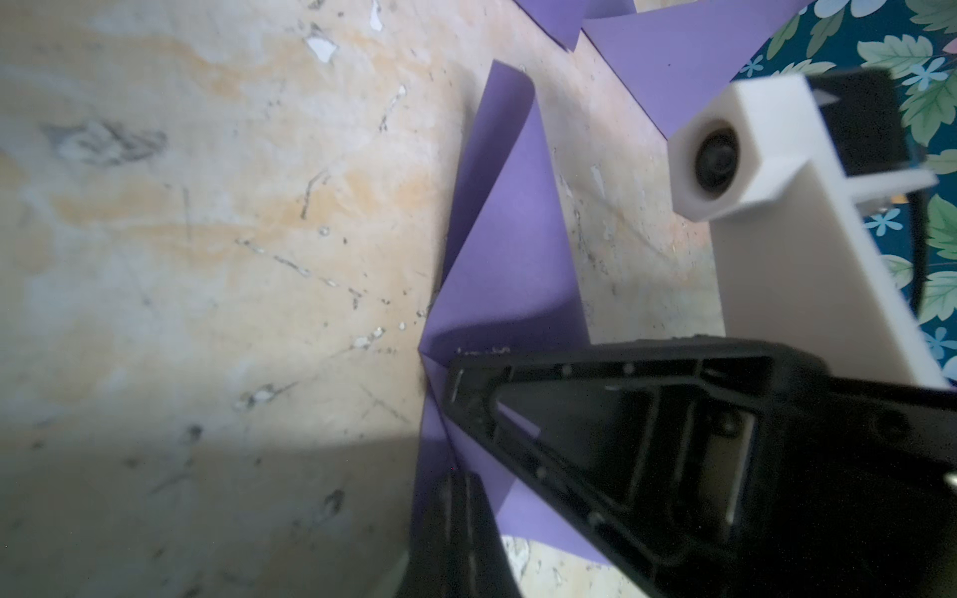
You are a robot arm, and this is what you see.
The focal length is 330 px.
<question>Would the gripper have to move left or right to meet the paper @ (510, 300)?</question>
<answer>right</answer>
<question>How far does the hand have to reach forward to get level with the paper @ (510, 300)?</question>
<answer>roughly 32 mm</answer>
